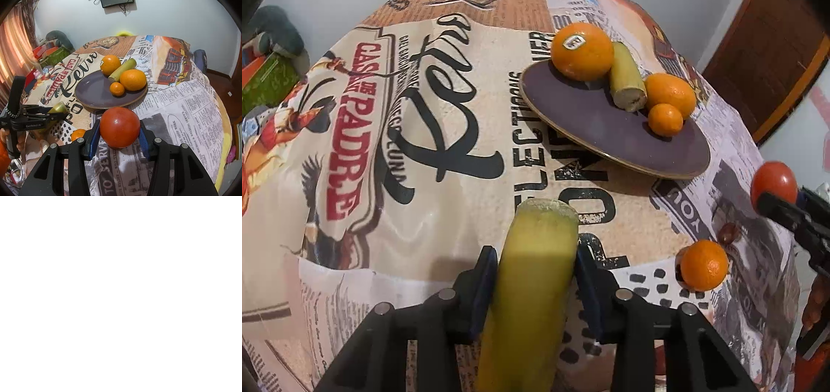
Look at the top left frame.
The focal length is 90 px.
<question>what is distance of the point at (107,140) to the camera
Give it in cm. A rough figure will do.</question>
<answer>9 centimetres.</answer>
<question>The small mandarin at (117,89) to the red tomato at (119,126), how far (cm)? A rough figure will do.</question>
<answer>13 centimetres.</answer>
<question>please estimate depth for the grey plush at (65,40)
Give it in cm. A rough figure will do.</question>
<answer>111 centimetres.</answer>
